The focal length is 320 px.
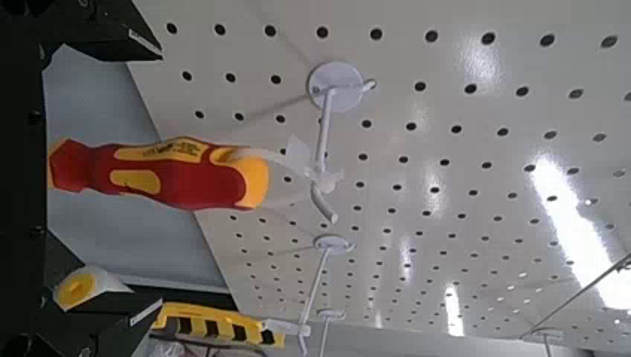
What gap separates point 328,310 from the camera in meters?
0.438

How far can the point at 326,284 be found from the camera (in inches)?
15.21

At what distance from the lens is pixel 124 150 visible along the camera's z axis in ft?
0.451

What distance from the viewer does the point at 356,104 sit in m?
0.201

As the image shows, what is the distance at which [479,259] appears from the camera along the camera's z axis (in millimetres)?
312

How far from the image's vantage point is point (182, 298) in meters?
0.517

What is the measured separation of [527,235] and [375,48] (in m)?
0.217

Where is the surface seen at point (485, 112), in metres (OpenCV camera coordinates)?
(0.103, -0.043, 0.197)

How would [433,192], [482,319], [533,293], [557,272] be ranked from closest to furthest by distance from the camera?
1. [433,192]
2. [557,272]
3. [533,293]
4. [482,319]

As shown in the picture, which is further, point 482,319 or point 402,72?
point 482,319

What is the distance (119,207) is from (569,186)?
440 mm

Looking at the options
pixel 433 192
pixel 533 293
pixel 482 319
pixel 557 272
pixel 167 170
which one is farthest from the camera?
pixel 482 319

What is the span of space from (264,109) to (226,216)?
0.134 meters

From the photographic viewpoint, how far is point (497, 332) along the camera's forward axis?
0.435 meters

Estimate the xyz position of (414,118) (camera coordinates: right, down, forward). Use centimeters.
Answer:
(6.2, -4.1, 20.6)

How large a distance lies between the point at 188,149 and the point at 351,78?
105 millimetres

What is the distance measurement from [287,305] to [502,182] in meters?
0.322

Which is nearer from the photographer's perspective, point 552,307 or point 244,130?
point 244,130

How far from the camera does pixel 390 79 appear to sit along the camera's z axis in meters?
0.190

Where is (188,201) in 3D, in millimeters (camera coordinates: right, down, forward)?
(-53, 8, 133)

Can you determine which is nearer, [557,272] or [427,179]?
[427,179]

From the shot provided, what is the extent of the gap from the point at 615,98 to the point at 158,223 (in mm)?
429

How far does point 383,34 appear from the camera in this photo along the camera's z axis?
0.172 m
